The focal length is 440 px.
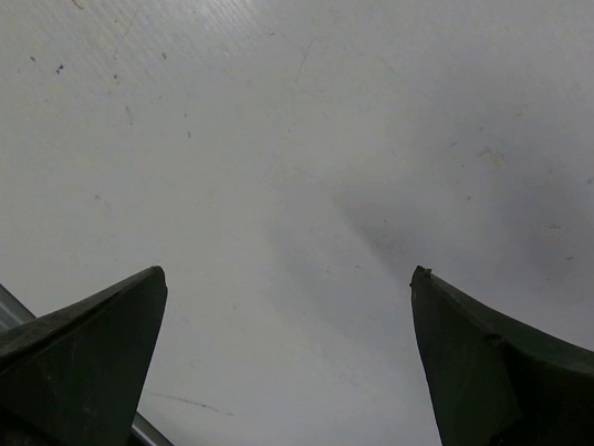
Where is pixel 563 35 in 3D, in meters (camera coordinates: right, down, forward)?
(0.106, -0.074, 0.170)

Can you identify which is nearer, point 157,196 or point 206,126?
point 206,126

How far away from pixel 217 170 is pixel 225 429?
22.7 centimetres

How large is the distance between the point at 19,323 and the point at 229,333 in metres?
0.18

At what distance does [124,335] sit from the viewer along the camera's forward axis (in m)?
0.12

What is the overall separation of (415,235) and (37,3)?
8.83 inches

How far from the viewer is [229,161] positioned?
23.2 cm

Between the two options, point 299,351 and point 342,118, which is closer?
point 342,118

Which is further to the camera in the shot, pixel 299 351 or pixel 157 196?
pixel 299 351

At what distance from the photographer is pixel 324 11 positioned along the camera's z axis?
0.612ft

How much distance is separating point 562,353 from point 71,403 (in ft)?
0.32

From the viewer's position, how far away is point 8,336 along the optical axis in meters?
0.09

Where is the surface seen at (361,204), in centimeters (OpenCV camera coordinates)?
(3.3, -1.0, 22.6)

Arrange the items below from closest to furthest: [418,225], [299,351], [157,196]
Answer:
[418,225] → [157,196] → [299,351]

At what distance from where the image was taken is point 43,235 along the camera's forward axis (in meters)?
0.29

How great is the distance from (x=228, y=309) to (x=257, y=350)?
3.7 cm

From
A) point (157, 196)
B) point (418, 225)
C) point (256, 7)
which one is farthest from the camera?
point (157, 196)

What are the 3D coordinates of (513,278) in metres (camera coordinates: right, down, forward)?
(0.113, 0.029, 0.224)

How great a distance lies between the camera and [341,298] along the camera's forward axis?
25.8 centimetres

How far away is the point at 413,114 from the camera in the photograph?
0.20 meters

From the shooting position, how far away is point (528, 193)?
202mm

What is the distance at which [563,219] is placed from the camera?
0.20m

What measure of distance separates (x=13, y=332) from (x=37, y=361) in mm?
16
